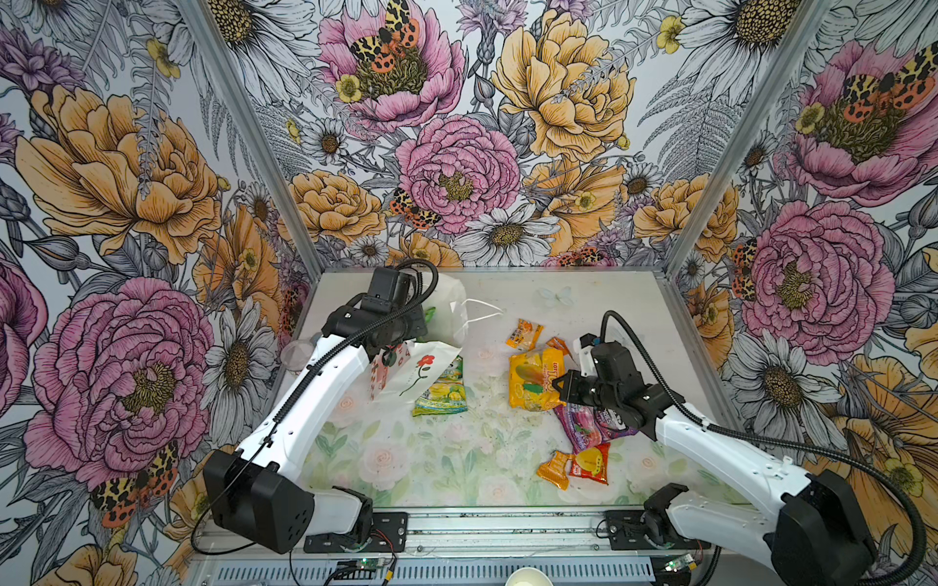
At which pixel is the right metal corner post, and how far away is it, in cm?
(715, 176), 100.5 cm
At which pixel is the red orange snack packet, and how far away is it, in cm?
(592, 462), 83.0 cm
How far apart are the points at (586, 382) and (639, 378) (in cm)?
11.4
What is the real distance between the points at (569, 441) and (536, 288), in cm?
49.9
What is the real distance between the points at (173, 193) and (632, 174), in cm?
104.7
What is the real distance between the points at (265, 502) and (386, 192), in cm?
83.7
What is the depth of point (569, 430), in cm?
86.9
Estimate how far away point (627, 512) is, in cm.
77.2
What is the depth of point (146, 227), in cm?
62.1
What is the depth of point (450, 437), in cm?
87.9
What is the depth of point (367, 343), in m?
0.518
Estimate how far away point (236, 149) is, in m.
0.848
